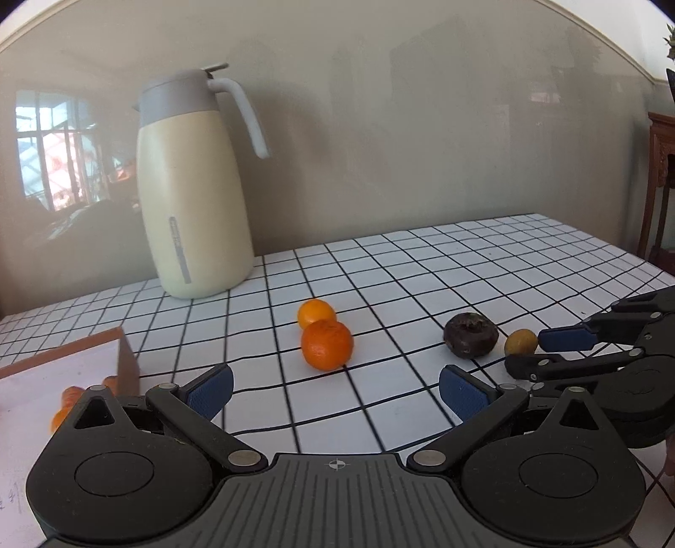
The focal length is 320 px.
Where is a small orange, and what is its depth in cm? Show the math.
Pixel: (312, 311)
Opposite edges: (297, 317), (331, 307)
Size in pixels = √((331 - 297)² + (317 - 307)²) = 35 px
Real size ≈ 3.1 cm
Distance = focal length × real size / size in pixels = 320 × 3.1 / 35 = 28.3 cm
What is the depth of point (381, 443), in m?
0.172
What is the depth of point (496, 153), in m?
0.530
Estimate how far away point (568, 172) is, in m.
0.595
